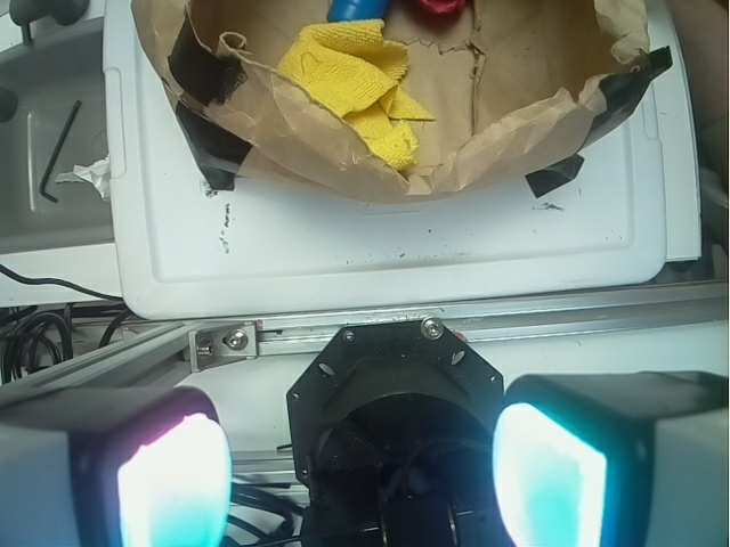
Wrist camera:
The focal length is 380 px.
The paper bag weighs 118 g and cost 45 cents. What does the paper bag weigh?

The paper bag weighs 118 g.

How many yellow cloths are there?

One.

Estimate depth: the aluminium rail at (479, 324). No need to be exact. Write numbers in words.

Two hundred fifty-eight millimetres.

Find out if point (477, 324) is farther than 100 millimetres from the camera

Yes.

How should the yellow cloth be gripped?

Pinch a raised fold.

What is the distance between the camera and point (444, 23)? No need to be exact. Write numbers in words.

Two hundred fifty-two millimetres.

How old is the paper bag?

Can't tell from the photo.

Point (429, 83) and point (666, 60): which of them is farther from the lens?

Point (429, 83).

